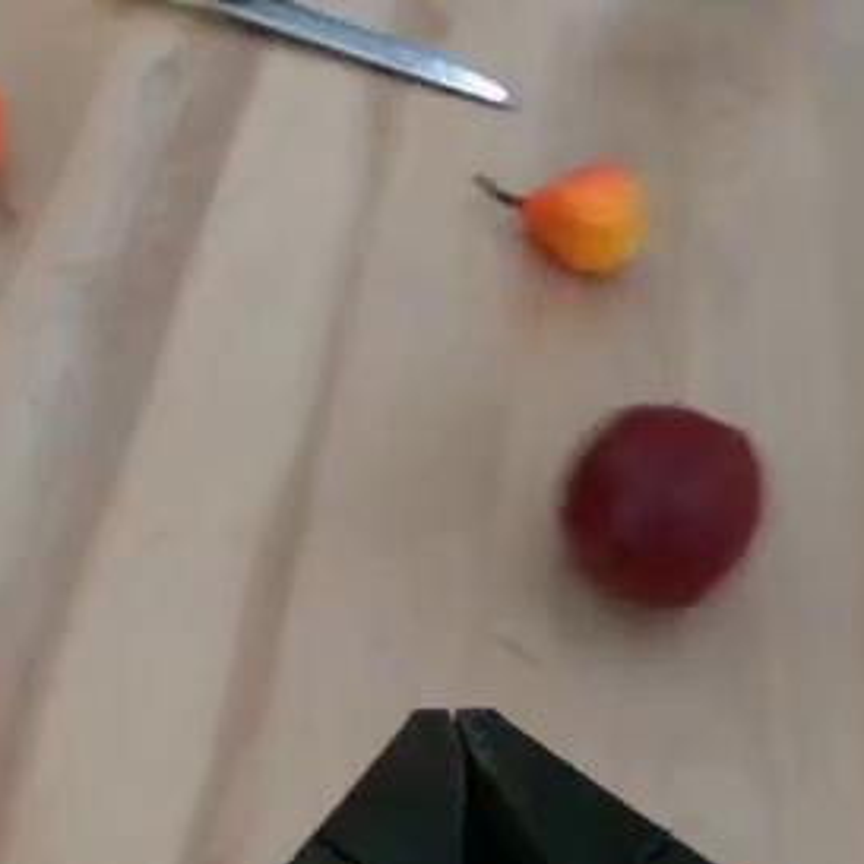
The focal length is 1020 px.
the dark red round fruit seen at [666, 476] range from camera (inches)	8.7
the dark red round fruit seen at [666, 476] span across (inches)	1.6
